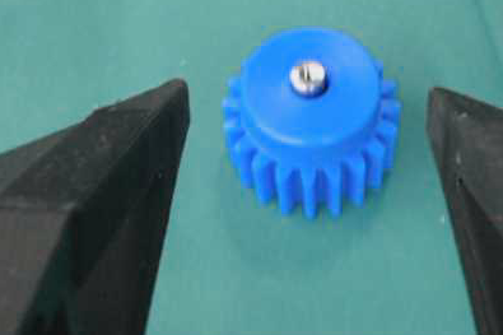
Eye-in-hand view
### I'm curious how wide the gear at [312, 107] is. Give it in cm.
6.1 centimeters

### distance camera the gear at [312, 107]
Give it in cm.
28.2 centimeters

